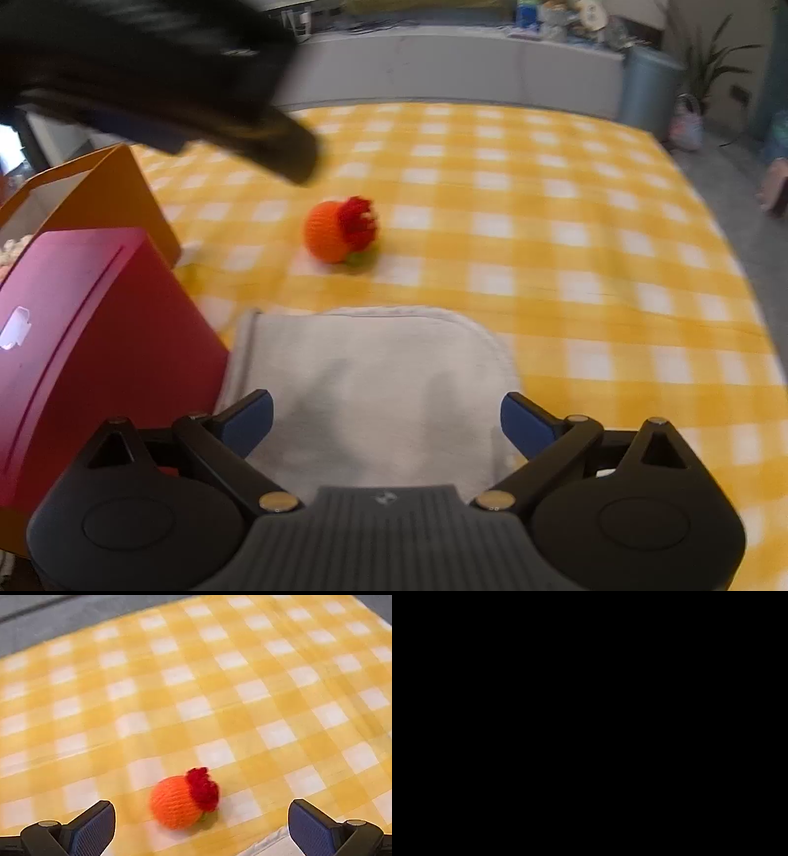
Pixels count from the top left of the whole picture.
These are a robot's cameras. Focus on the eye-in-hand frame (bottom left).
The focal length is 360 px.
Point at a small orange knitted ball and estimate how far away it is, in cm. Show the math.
Pixel: (176, 801)
Opposite edges: (170, 776), (198, 822)
Apparent size = √((198 - 170)² + (822 - 776)²) = 54 px
Physical size ≈ 3.9 cm
Distance = focal length · physical size / apparent size = 360 · 3.9 / 54 = 26.0 cm
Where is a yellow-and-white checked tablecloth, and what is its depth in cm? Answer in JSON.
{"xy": [247, 669], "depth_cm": 36.6}
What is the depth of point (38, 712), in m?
0.338
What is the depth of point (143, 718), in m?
0.329
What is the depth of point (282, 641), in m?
0.395
